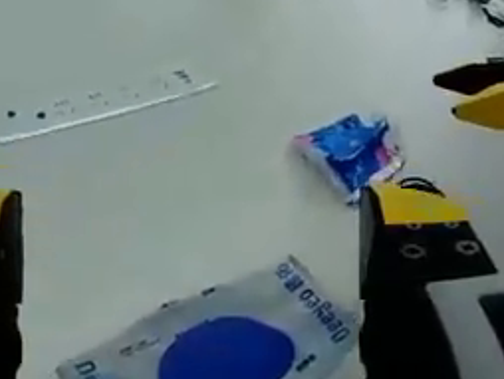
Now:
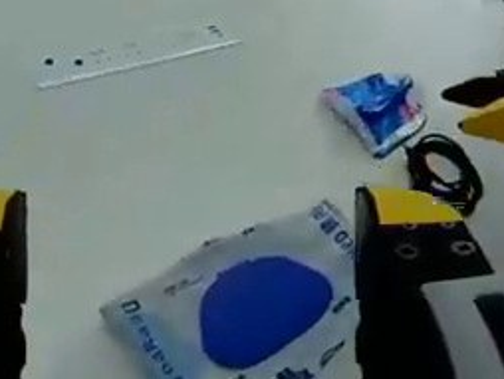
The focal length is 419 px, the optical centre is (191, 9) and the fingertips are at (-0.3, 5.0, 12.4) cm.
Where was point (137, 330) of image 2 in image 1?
out of view
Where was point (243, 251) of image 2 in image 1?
[202, 311]
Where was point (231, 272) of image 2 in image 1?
[189, 333]
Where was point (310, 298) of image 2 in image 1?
[272, 358]
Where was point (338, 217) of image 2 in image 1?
[303, 274]
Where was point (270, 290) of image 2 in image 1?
[230, 350]
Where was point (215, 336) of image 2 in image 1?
out of view
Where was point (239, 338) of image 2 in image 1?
out of view
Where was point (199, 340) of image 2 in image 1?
out of view
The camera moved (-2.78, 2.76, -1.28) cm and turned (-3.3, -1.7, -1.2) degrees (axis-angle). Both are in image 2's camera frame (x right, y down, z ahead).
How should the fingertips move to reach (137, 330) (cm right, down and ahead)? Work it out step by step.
Same point in image 1: out of view, so can't triangulate
Depth by eye ≈ 19.8 cm
Right of the camera ≈ -3.3 cm
Down from the camera ≈ 19.5 cm
From the fingertips = (right, down, depth) − fingertips = (-3.3, 19.5, 19.8) − (-0.3, 5.0, 12.4) = (-3.0, 14.5, 7.4) cm
Between the fingers? no
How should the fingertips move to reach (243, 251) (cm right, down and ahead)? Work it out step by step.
Same point in image 1: (202, 311)
Lens distortion: too large to triangulate
Depth by eye ≈ 27.9 cm
Right of the camera ≈ 3.9 cm
Down from the camera ≈ 18.4 cm
From the fingertips = (right, down, depth) − fingertips = (3.9, 18.4, 27.9) − (-0.3, 5.0, 12.4) = (4.2, 13.4, 15.5) cm
Between the fingers? no
